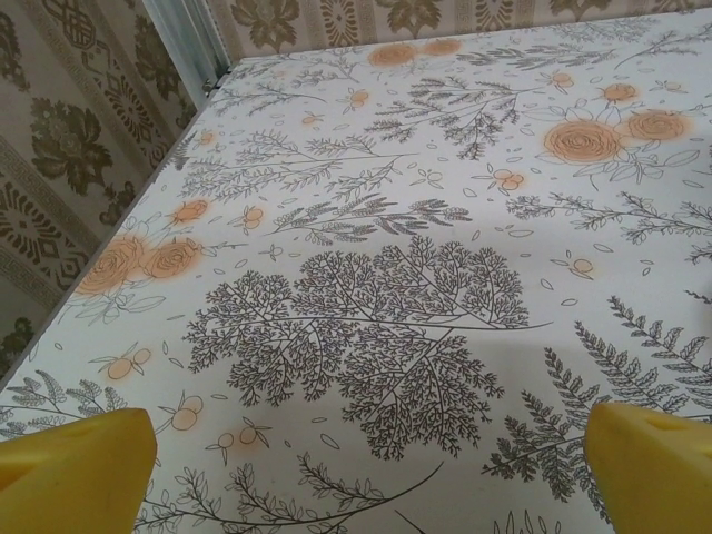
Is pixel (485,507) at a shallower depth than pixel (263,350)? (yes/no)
Yes.

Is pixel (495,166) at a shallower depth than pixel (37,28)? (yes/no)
Yes.

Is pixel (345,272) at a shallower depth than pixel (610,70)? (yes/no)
Yes.

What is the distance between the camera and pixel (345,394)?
I'd say 17.2 cm.

